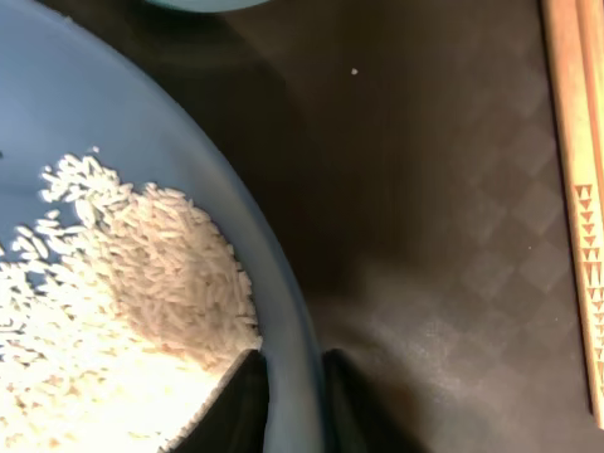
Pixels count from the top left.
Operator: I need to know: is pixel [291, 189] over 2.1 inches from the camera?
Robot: Yep.
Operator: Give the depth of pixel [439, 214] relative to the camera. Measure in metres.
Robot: 0.125 metres.
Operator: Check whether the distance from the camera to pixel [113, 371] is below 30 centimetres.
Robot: Yep.
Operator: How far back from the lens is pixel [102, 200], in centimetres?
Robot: 11.4 centimetres.
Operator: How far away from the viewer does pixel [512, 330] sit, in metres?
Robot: 0.126 metres.
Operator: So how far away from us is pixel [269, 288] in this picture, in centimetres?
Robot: 11.2 centimetres.
